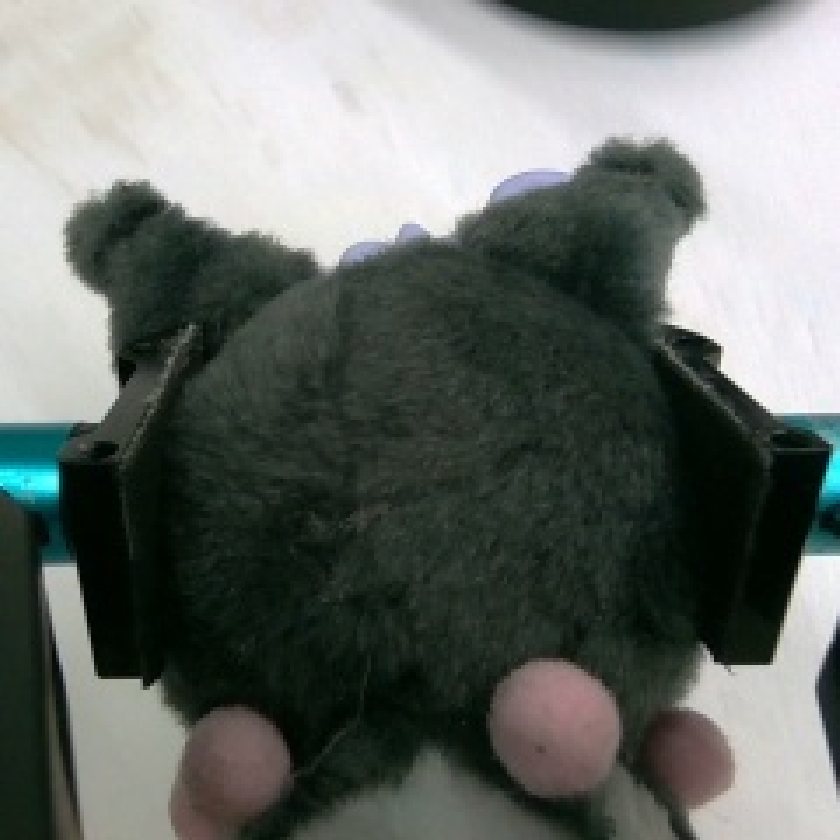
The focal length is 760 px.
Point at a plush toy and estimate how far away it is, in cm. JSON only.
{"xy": [435, 551], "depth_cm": 7.7}
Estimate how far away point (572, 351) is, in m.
0.088
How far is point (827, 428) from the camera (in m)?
0.085
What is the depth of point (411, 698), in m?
0.075
